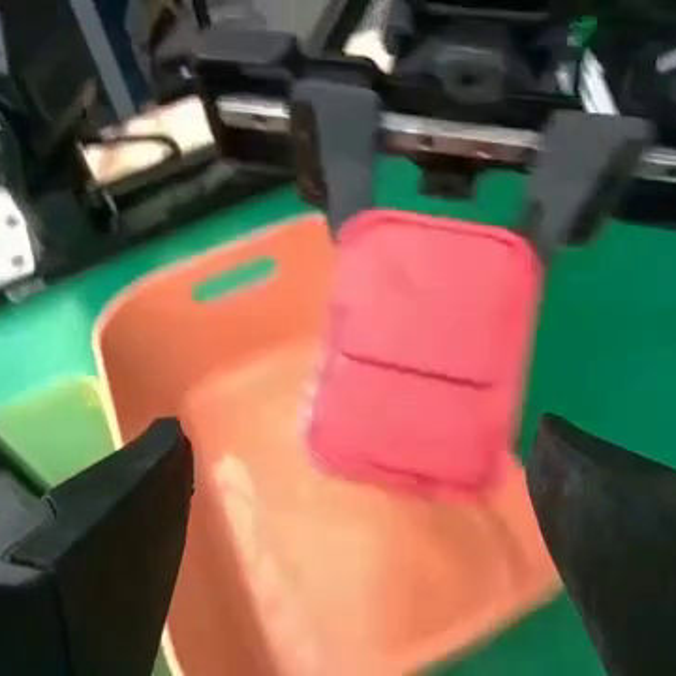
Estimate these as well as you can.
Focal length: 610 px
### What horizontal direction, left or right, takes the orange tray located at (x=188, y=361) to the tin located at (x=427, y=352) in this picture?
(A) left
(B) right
(B)

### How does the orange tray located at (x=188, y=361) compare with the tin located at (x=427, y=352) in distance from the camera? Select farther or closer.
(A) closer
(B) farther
(B)

